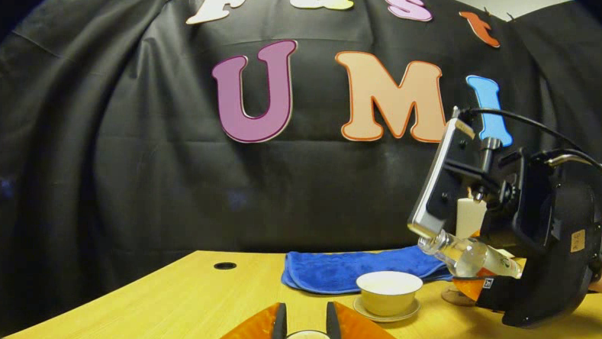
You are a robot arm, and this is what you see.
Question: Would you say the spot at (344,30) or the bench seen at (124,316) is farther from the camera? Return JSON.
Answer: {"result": "spot at (344,30)"}

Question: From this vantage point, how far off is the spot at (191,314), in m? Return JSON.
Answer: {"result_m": 0.245}

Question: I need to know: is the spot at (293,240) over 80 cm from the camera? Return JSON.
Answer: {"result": false}

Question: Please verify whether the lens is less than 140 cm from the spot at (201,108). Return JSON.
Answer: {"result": true}

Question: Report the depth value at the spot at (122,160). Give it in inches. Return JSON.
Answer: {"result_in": 21.8}

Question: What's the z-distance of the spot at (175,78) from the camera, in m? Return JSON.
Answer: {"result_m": 0.676}

